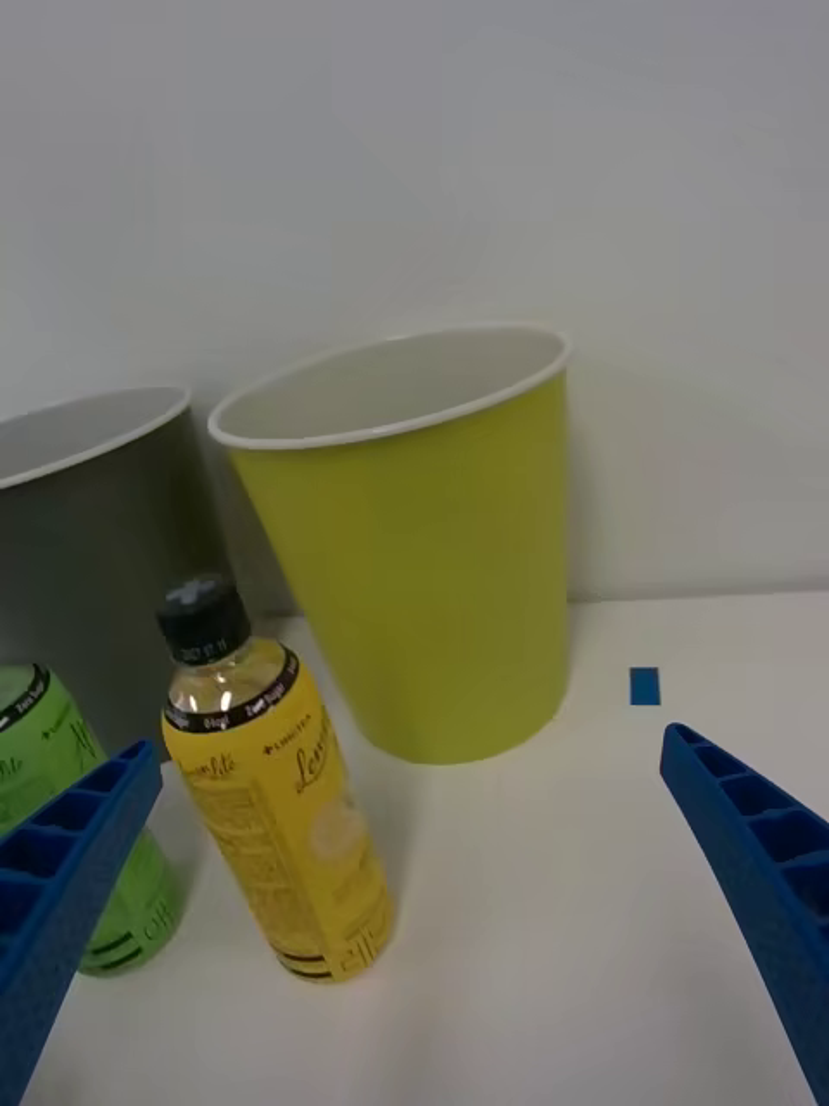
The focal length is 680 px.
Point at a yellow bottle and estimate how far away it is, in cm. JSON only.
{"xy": [278, 795], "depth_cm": 26.1}
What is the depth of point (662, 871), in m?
0.339
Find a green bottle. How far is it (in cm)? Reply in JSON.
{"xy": [135, 909], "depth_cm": 33.8}
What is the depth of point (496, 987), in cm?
30.7
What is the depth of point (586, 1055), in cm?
27.6
